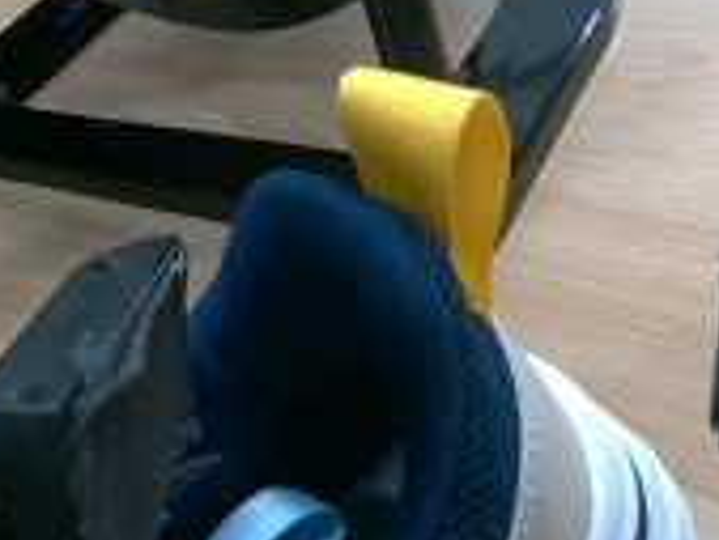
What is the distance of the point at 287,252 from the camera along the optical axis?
13.5 centimetres

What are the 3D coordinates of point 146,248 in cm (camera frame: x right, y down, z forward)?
(-2.2, -0.2, 9.8)

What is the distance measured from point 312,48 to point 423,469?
0.27m

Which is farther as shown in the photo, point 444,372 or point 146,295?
point 444,372

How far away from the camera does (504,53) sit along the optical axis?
0.999 ft

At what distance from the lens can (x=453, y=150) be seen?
116 mm

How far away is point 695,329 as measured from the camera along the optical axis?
8.76 inches

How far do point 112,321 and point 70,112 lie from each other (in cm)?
29.1

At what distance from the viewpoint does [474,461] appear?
0.386 ft

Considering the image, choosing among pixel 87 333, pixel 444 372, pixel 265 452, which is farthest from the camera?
pixel 265 452

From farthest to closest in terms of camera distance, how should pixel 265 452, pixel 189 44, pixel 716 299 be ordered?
pixel 189 44
pixel 716 299
pixel 265 452

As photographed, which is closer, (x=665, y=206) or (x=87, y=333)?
(x=87, y=333)

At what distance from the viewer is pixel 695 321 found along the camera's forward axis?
22.4 cm

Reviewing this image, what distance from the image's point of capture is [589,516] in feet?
0.49

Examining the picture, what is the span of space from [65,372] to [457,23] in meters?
0.30

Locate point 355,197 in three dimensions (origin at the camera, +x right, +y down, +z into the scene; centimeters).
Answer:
(0.0, -1.0, 12.7)

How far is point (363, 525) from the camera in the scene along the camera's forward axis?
16.3cm

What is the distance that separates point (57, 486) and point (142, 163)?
0.26 meters

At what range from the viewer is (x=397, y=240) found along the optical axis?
120 millimetres

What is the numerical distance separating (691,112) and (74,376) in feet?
0.80

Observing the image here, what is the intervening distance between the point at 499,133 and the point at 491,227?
0.55 inches

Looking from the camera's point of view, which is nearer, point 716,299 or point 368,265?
point 368,265

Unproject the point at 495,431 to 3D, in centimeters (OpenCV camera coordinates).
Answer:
(1.8, 2.1, 12.2)
